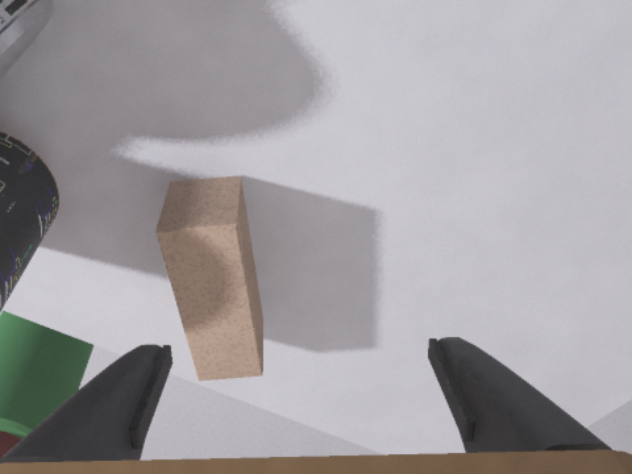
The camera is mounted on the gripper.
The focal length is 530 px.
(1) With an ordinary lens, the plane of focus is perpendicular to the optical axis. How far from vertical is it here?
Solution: roughly 54 deg
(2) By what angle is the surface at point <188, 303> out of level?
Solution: roughly 0 deg
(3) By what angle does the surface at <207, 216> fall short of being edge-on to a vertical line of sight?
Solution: roughly 0 deg
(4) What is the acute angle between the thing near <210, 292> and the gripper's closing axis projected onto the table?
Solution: roughly 87 deg
